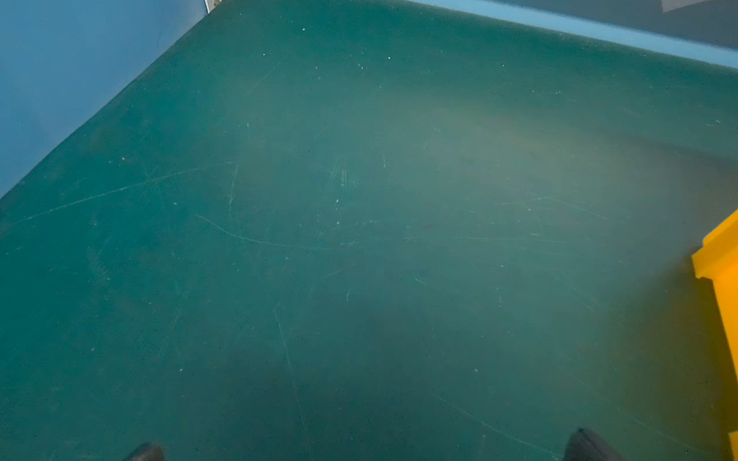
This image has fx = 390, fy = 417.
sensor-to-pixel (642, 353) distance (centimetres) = 18.7
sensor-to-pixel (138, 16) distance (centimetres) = 32.1
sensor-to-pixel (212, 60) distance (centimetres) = 29.6
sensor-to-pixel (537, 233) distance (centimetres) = 22.3
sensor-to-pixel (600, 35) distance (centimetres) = 35.6
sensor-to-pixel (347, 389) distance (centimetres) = 16.7
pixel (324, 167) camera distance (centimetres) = 23.9
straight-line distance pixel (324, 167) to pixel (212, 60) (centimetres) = 13.9
